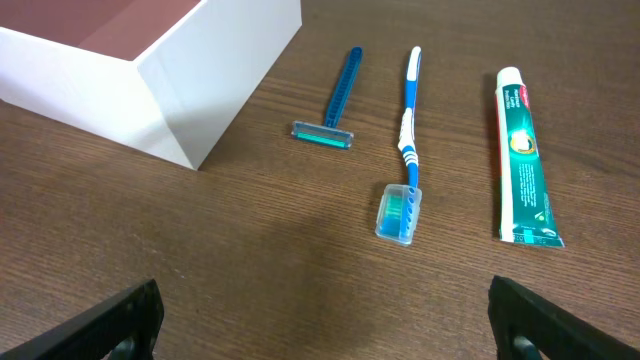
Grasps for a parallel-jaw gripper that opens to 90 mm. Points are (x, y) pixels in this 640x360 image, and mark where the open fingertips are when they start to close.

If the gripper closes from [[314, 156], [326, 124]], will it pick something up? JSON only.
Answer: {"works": true}

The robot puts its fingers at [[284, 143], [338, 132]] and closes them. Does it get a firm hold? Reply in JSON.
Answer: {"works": false, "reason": "slips"}

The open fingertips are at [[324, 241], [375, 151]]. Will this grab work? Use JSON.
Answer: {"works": false, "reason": "misses"}

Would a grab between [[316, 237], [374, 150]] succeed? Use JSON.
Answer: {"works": false, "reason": "misses"}

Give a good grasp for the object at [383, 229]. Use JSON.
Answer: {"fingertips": [[362, 205], [433, 225]]}

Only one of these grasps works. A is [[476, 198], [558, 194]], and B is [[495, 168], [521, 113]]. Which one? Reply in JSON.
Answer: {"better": "A", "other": "too_narrow"}

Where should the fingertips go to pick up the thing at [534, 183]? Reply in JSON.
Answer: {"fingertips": [[479, 148], [542, 152]]}

